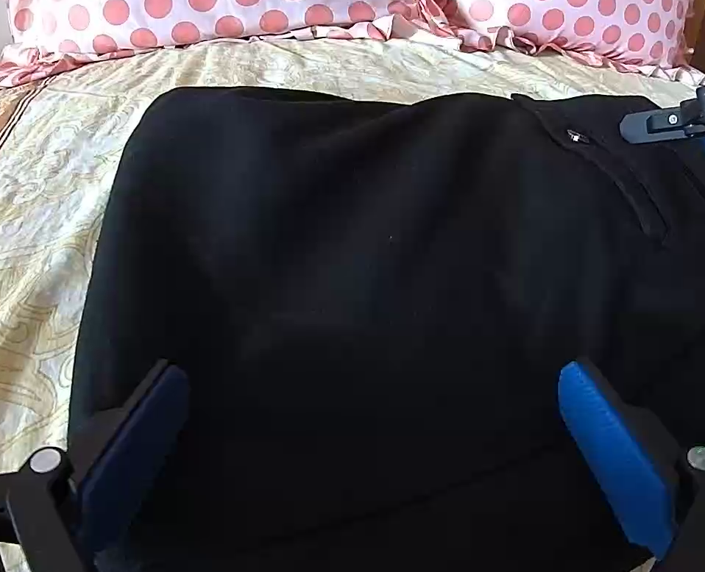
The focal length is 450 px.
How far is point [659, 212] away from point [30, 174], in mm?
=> 346
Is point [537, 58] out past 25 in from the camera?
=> No
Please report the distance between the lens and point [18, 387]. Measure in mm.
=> 130
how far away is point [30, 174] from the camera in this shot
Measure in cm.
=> 22.1
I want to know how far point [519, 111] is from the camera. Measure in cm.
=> 21.5
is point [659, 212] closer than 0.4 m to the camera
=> Yes
